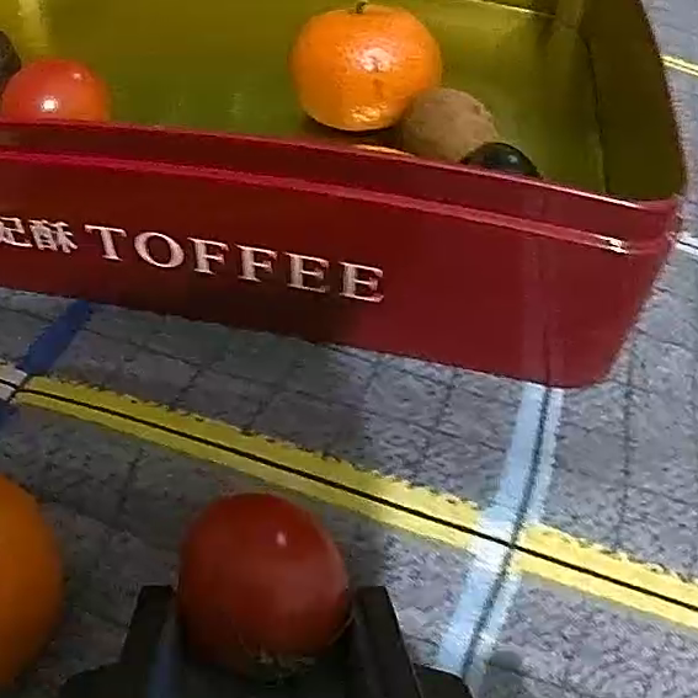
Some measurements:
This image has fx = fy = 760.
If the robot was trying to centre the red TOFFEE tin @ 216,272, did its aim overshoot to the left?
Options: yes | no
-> no
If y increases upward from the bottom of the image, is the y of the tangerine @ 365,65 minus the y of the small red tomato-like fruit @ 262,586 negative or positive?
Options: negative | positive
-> positive
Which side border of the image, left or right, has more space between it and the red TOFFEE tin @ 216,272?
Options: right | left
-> right
